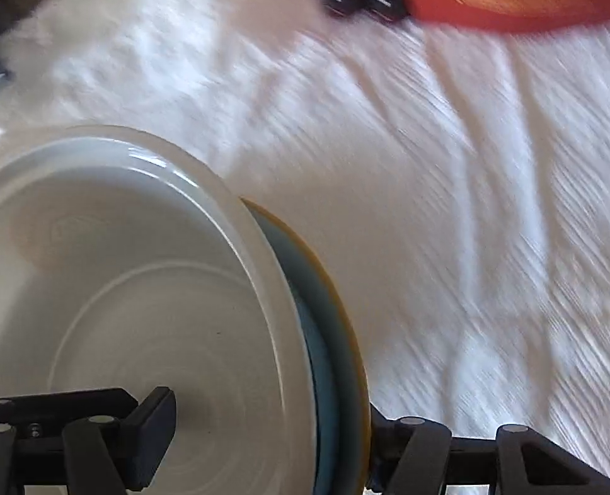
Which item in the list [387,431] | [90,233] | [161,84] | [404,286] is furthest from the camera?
[161,84]

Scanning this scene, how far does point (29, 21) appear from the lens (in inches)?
15.43

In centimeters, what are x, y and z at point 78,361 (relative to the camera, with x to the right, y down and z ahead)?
(-7.4, 3.7, 13.8)

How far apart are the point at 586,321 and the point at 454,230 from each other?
0.306ft

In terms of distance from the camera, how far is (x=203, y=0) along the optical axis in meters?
0.366

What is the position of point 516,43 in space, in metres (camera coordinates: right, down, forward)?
(0.152, -0.146, 0.287)

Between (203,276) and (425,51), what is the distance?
265 mm

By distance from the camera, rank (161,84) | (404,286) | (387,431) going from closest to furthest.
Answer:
(387,431) → (404,286) → (161,84)

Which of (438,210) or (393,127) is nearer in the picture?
(438,210)

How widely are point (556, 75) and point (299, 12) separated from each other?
0.699 feet

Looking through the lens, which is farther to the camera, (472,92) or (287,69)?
(287,69)

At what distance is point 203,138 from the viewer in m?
0.362

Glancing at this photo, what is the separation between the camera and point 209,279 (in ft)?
0.424

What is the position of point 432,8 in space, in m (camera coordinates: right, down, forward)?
(0.097, -0.175, 0.304)

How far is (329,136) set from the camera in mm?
319

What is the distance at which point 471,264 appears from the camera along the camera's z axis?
0.833ft

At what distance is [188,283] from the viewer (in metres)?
0.131

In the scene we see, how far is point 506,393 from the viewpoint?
0.223 metres

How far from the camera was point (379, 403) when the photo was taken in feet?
0.810

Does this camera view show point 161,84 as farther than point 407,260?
Yes

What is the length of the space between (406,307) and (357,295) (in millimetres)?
31

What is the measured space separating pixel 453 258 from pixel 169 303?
17.7cm

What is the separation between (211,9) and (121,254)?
317 mm
